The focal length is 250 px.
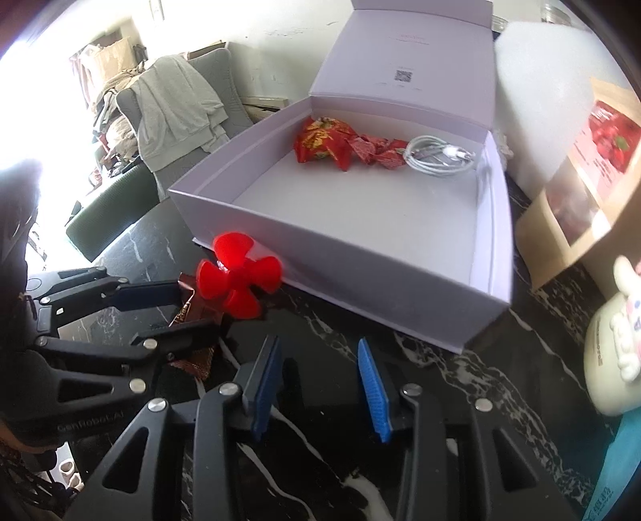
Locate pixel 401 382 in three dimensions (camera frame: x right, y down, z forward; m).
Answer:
(0.030, 0.039, 0.082)

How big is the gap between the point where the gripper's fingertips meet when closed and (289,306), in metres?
0.038

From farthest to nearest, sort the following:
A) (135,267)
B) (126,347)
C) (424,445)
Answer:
(135,267), (126,347), (424,445)

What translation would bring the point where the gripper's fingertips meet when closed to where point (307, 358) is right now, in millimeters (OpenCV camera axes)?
(-8, 10, 7)

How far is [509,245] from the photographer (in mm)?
96

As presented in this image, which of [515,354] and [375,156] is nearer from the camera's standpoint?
[515,354]

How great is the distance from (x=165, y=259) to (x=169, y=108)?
74.3 cm

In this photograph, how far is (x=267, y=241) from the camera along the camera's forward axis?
13.5 cm

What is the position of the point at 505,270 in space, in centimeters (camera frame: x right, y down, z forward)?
(8.8, -0.3, 9.2)

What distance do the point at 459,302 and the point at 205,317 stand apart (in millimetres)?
141

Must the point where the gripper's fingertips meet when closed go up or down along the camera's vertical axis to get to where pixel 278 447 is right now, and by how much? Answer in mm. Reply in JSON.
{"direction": "down", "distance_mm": 55}

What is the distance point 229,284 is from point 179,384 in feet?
0.249

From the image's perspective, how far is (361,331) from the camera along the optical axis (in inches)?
5.60

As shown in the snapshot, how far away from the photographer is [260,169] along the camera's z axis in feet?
0.768

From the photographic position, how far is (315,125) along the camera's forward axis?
23.9 centimetres

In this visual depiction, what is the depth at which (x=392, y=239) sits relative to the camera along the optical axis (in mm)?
177

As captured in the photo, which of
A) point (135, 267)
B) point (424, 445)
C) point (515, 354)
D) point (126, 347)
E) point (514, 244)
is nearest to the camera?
point (424, 445)

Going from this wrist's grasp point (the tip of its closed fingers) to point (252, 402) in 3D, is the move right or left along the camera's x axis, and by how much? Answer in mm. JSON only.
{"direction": "left", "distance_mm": 23}

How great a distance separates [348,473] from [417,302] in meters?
0.096

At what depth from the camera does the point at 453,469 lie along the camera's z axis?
8.7cm

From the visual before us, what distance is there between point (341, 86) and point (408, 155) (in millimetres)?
133

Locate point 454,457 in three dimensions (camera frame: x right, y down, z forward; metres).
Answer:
(0.074, 0.098, 0.092)

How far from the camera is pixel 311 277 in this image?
14.4 cm

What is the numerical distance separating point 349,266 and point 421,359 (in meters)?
0.070

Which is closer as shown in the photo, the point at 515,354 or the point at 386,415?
the point at 386,415

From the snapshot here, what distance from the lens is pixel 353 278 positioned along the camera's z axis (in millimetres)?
123

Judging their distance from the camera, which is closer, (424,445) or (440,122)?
(424,445)
